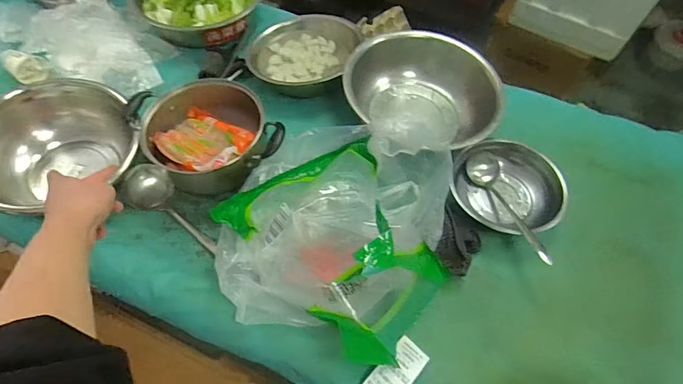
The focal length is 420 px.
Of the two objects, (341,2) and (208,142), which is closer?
(208,142)

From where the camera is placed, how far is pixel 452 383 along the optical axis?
70.5 centimetres

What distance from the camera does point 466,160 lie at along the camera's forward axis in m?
0.892

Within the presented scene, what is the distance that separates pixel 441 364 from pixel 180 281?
482 millimetres

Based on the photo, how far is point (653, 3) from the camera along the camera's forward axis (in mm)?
1685

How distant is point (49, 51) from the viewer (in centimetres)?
100.9

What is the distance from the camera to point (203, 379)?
144.5 centimetres

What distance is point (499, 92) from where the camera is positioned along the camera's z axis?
0.897m

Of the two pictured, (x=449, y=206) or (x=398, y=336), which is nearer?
(x=398, y=336)

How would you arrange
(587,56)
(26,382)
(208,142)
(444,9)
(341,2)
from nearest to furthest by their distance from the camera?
(26,382), (208,142), (587,56), (444,9), (341,2)

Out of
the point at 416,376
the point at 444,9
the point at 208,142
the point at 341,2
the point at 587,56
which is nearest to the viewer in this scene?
the point at 416,376

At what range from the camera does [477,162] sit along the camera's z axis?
2.921 feet

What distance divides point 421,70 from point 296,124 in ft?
1.053

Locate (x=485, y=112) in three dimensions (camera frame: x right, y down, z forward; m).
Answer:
(0.328, -0.181, 0.951)

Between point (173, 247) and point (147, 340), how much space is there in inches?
33.00

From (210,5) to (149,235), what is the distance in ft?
2.081

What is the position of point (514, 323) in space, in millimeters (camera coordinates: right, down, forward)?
(313, 237, 753)

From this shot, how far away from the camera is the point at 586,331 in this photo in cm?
70.9

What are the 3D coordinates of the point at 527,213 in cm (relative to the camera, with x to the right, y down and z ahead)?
(38.9, 4.5, 87.3)

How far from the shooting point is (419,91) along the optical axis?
104.0 centimetres

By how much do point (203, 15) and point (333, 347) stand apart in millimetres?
880

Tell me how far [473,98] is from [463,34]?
1.350 meters

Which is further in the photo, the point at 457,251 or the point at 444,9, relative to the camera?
the point at 444,9
